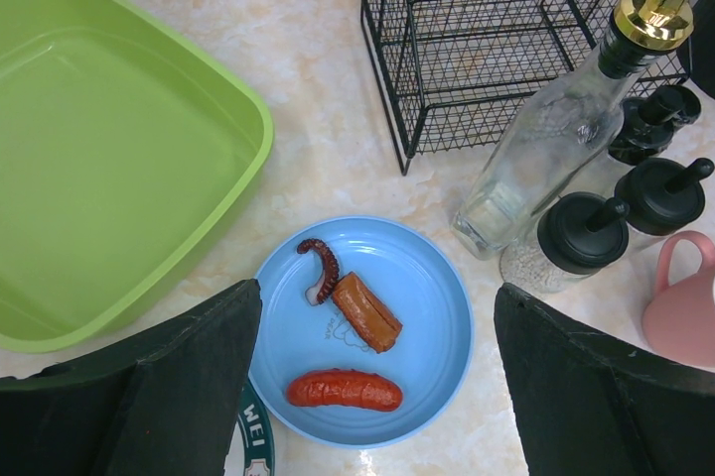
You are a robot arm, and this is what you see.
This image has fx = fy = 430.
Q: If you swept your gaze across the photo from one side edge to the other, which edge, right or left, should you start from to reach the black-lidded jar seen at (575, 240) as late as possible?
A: left
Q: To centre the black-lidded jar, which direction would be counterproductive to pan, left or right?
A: left
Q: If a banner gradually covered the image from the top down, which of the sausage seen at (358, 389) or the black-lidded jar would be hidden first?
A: the black-lidded jar
